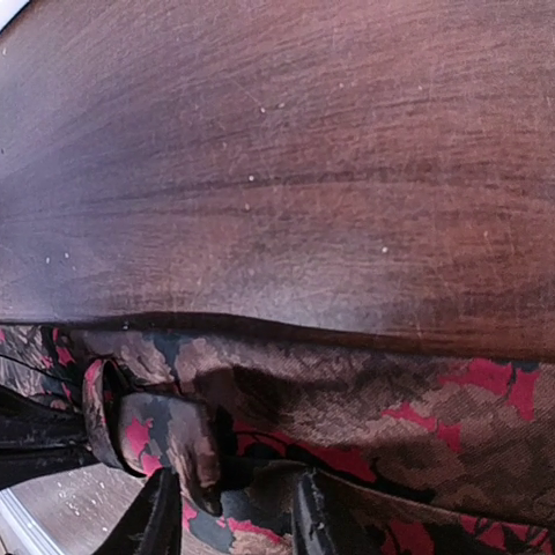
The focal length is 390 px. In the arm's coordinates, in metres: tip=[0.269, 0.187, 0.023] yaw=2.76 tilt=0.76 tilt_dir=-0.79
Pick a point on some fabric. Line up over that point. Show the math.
Fabric: at (449, 456)
Going straight down, the gripper lands at: (244, 479)
Offset right in the image: about 0.049 m
Offset up in the image: about 0.021 m
Image right, in the arm's axes = (cos(yaw), sin(yaw)) = (cos(2.76), sin(2.76)) = (-0.928, 0.372)
Image up, in the arm's axes = (-sin(yaw), cos(yaw)) = (-0.372, -0.928)
Move = offset right * image right + offset up * image up = 0.049 * (-0.928, 0.372) + 0.021 * (-0.372, -0.928) = (-0.053, -0.001) m
Target = tip + move = (0.269, 0.187) + (-0.053, -0.001) = (0.216, 0.186) m
Distance to move = sqrt((-0.053)^2 + (-0.001)^2) = 0.053 m
Lined up before moving (within 0.02 m)? 0.053 >= 0.02, so no
